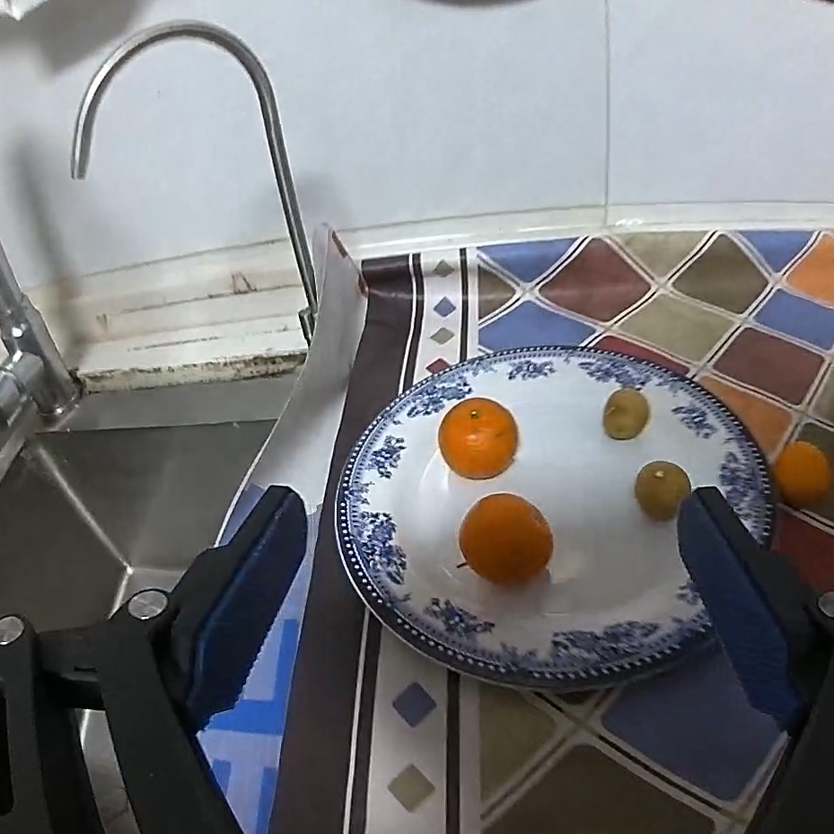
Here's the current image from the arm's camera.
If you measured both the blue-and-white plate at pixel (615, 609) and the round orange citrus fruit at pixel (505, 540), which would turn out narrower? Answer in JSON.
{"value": "round orange citrus fruit"}
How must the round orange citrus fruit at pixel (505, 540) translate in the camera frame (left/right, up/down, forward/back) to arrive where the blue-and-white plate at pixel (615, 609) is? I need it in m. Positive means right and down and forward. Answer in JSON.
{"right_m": 0.047, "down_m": 0.034, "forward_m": -0.001}
